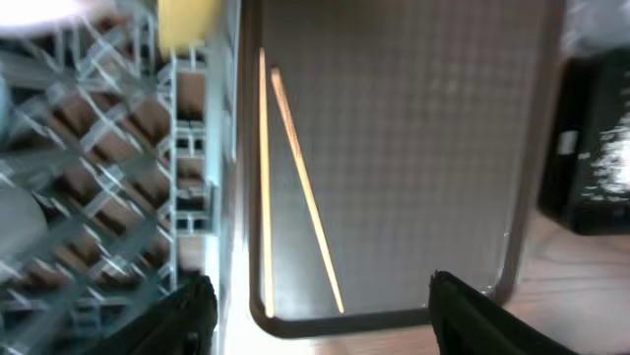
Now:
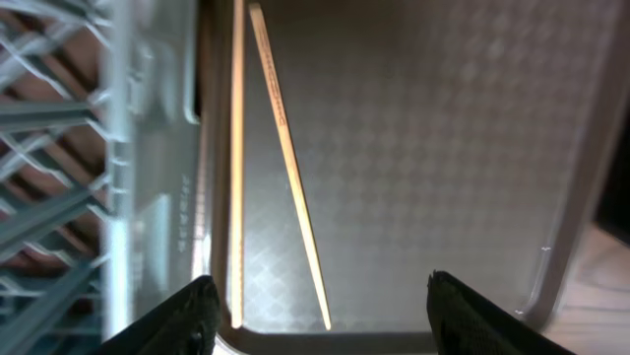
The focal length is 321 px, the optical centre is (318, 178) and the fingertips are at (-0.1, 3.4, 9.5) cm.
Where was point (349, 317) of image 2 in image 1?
[358, 301]
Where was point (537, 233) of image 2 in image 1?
[497, 223]
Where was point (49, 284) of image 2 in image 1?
[128, 295]
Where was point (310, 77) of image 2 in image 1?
[317, 118]
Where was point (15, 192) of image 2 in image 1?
[102, 228]
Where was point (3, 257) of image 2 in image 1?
[95, 277]
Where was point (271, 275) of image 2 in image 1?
[293, 272]
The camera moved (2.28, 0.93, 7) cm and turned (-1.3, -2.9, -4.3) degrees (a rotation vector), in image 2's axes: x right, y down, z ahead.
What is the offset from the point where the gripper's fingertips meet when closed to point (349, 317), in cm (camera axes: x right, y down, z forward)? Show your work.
In image 1: (358, 301)
Lens distortion: small
Without the rotation = (358, 301) rotated by (1.3, 2.9, 4.3) degrees = (365, 297)
Parallax in y = 297 - 317 = -20 px
Pixels from centre = 297 - 178 = 119 px
Depth = (focal length * move down - pixels from centre * move ahead) / parallax = (321 * 0.93 - 119 * 7) / (-20) = (298.53 - 833) / (-20) = -534.47 / (-20) = 26.7 cm
Right of the camera = (x - centre x) * depth / focal length = (349 - 318) * 26.7 / 321 = 2.6 cm
Down from the camera = (y - centre y) * depth / focal length = (317 - 178) * 26.7 / 321 = 11.6 cm
From the fingertips = (right, down, depth) - fingertips = (2.6, 11.6, 26.7) - (-0.1, 3.4, 9.5) = (2.7, 8.2, 17.2) cm
Between the fingers? no
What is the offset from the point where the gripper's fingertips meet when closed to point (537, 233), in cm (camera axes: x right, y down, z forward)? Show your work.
In image 1: (497, 223)
Lens distortion: small
Without the rotation = (497, 223) rotated by (1.3, 2.9, 4.3) degrees = (514, 231)
Parallax in x = 514 - 537 = -23 px
Pixels from centre = 514 - 318 = 196 px
Depth = (focal length * move right - pixels from centre * move ahead) / parallax = (321 * 2.28 - 196 * 7) / (-23) = (731.88 - 1372) / (-23) = -640.12 / (-23) = 27.8 cm
Right of the camera ≈ 19.3 cm
Down from the camera ≈ 4.8 cm
From the fingertips = (right, down, depth) - fingertips = (19.3, 4.8, 27.8) - (-0.1, 3.4, 9.5) = (19.4, 1.4, 18.3) cm
Between the fingers? no
